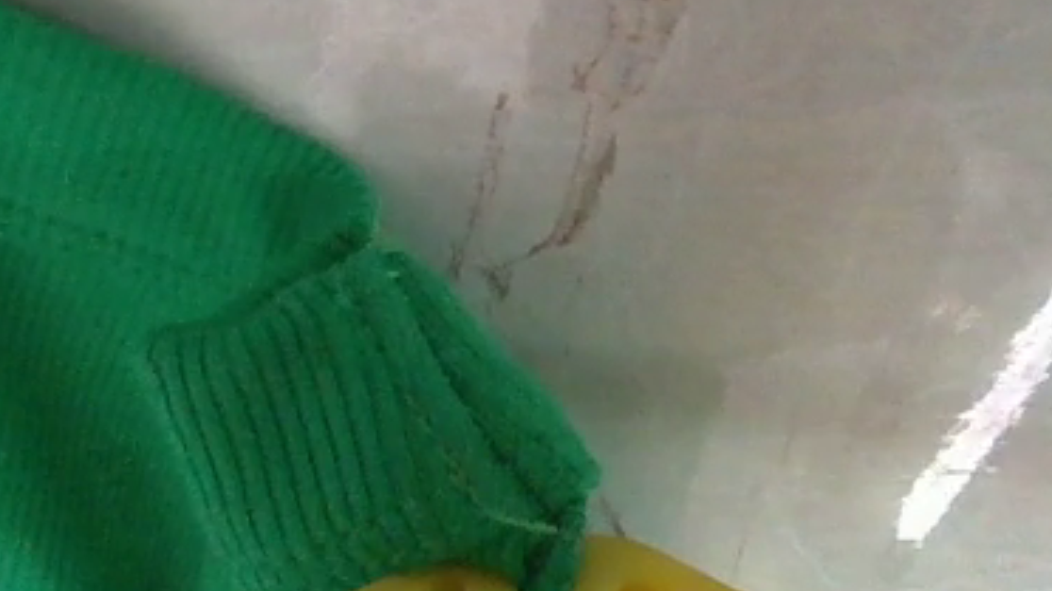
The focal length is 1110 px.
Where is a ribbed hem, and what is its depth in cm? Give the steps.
Location: (360, 436)
Edge pixels: (224, 549), (560, 413)
Size in pixels = √((560 - 224)² + (549 - 413)²) = 362 px
True size ≈ 3.1 cm
Depth = focal length · true size / size in pixels = 1110 · 3.1 / 362 = 9.5 cm
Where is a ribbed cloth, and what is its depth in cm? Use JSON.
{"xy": [46, 380], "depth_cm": 11.2}
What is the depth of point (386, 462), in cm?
9.2
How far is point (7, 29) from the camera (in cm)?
9.6
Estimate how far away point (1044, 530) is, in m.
0.100
